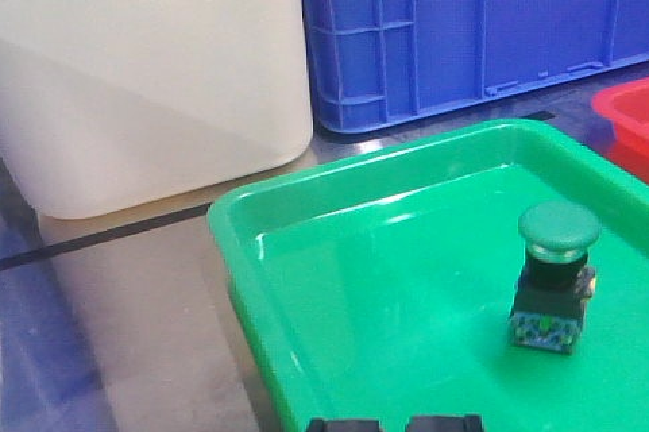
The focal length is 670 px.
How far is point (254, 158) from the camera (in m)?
0.512
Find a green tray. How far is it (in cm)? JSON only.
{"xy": [374, 263], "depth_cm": 42.1}
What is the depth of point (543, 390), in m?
0.328
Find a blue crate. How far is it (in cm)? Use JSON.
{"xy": [391, 61], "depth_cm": 53.9}
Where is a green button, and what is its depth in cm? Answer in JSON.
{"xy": [560, 230], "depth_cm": 30.6}
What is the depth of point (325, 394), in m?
0.335
